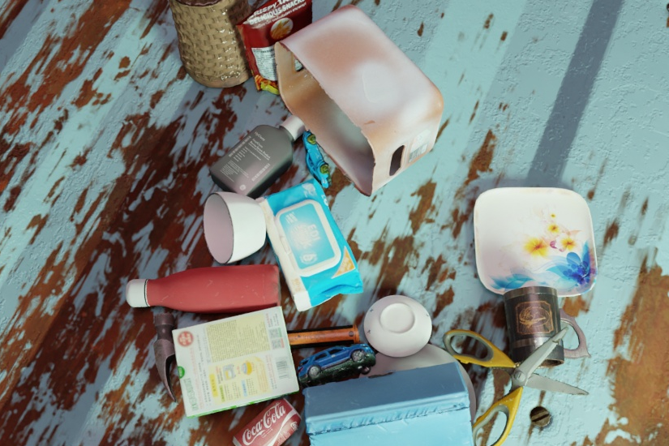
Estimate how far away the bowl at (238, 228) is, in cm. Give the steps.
Opposite edges: (224, 191), (224, 264)
Physical size ≈ 11.5 cm
Apparent size = 264 - 191 = 73 px
Focal length ≈ 740 px
Depth = focal length * physical size / apparent size = 740 * 11.5 / 73 = 116.6 cm
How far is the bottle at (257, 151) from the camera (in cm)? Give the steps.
Opposite edges: (223, 190), (301, 120)
Physical size ≈ 17.5 cm
Apparent size = sqrt((301 - 223)^2 + (190 - 120)^2) = 105 px
Depth = focal length * physical size / apparent size = 740 * 17.5 / 105 = 123.3 cm
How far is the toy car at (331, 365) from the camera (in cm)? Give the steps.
Opposite edges: (296, 371), (375, 356)
Physical size ≈ 12.0 cm
Apparent size = sqrt((375 - 296)^2 + (371 - 356)^2) = 80 px
Depth = focal length * physical size / apparent size = 740 * 12.0 / 80 = 111.0 cm
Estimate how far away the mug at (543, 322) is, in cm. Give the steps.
Opposite edges: (508, 337), (585, 337)
Physical size ≈ 11.5 cm
Apparent size = 585 - 508 = 77 px
Depth = focal length * physical size / apparent size = 740 * 11.5 / 77 = 110.5 cm
